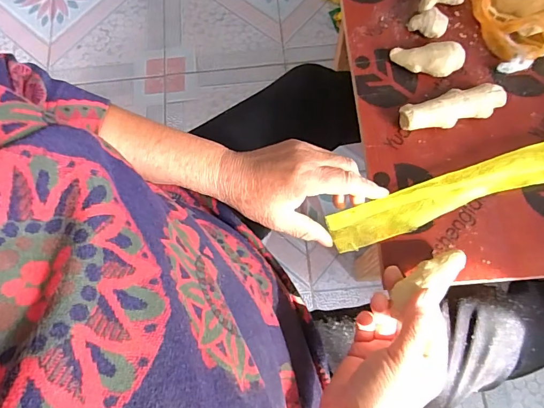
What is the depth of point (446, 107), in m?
0.39
